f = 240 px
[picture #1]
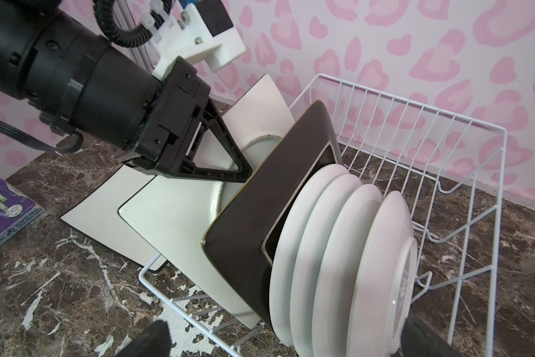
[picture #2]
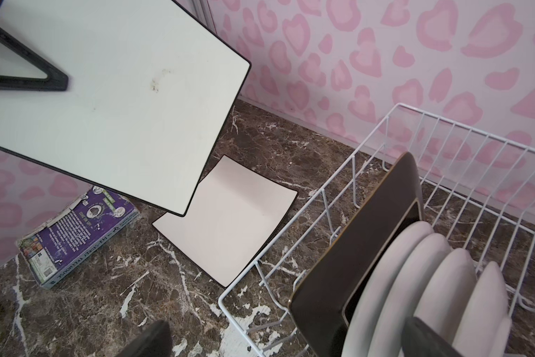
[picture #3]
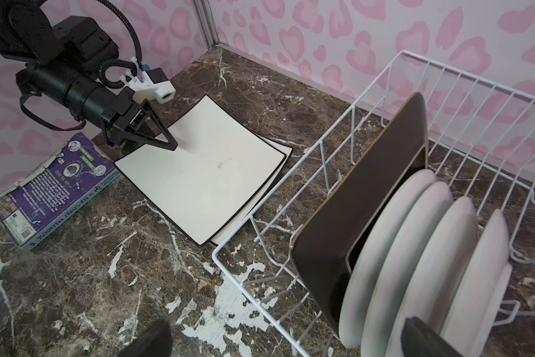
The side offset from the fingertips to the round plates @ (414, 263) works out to 4.1 in right.
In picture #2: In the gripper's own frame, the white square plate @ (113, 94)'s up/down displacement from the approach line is 2.5 in up.
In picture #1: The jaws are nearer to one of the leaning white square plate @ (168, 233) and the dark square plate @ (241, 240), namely the dark square plate.
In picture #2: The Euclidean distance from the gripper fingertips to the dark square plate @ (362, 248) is 5.2 in.
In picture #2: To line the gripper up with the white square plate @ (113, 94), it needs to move 7.4 in left.
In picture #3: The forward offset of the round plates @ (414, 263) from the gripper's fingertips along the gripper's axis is 3.2 in.
